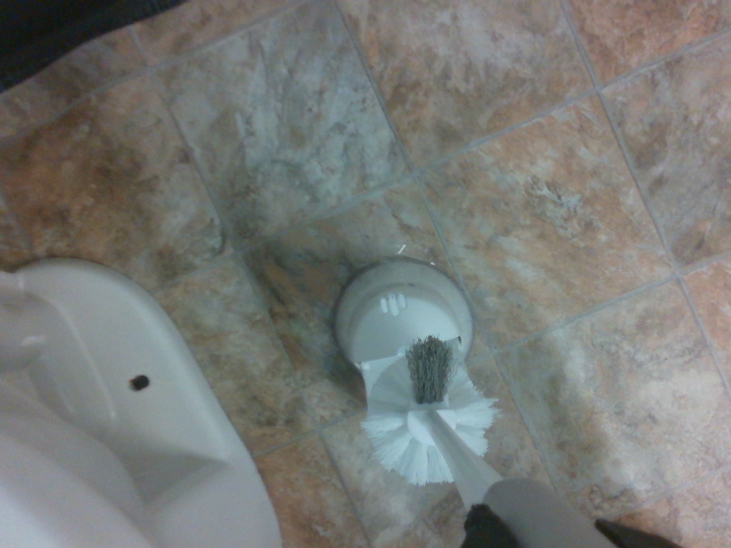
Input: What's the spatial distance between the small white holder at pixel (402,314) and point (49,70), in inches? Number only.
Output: 18.0
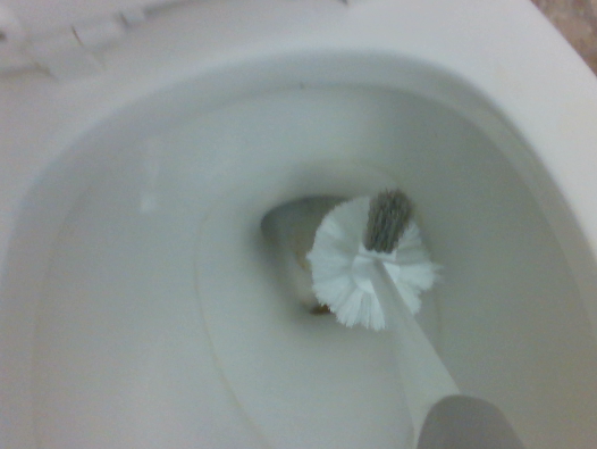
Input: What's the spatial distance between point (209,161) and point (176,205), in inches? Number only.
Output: 1.5
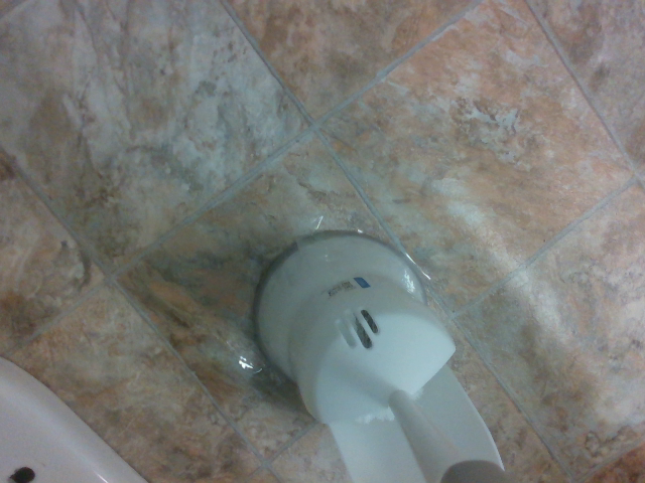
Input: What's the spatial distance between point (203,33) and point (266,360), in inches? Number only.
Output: 10.3
